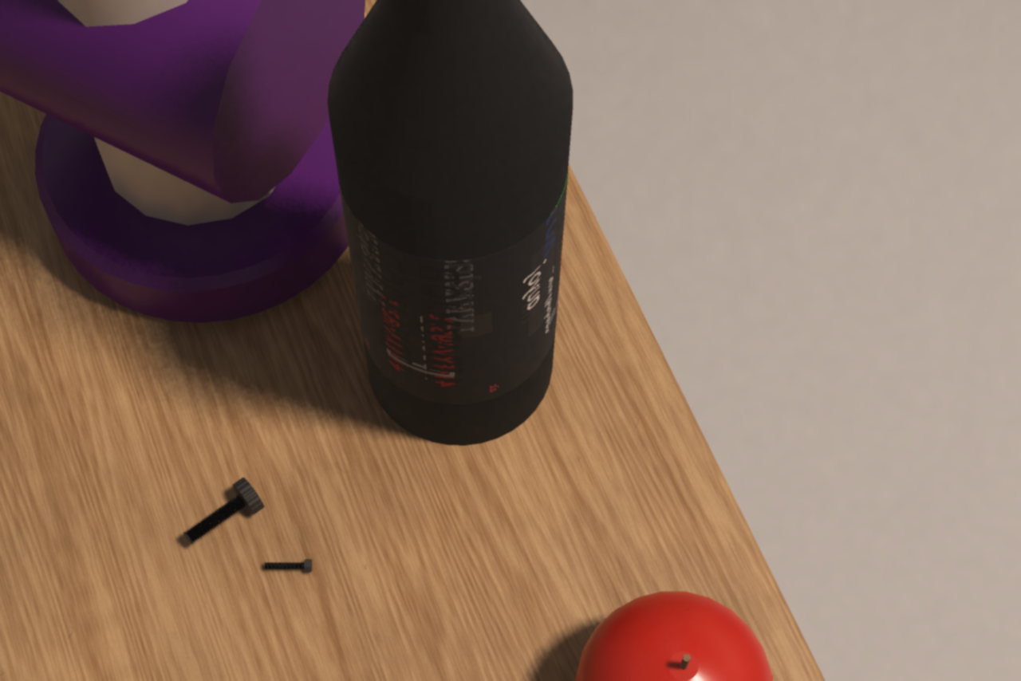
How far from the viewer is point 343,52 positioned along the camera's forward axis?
505 millimetres

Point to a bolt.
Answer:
[290, 565]

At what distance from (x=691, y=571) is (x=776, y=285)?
105.7cm

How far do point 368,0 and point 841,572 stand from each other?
0.933 m

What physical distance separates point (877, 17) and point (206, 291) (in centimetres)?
132.1

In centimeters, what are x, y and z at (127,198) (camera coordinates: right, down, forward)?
(-15.5, -5.7, 66.2)

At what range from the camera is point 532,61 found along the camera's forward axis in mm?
478

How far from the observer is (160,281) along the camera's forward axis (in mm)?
650

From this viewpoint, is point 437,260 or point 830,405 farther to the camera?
point 830,405

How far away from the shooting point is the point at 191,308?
0.663 m

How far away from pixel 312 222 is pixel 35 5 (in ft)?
0.481

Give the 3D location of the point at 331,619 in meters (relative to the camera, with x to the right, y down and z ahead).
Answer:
(-0.068, 0.106, 0.623)

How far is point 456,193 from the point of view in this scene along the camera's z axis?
0.487 meters

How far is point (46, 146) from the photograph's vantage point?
67.6 cm

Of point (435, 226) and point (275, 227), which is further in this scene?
point (275, 227)

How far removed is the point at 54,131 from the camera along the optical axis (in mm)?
679

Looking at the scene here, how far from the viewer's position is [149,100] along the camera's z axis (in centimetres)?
55.6

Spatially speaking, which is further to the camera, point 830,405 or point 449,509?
point 830,405
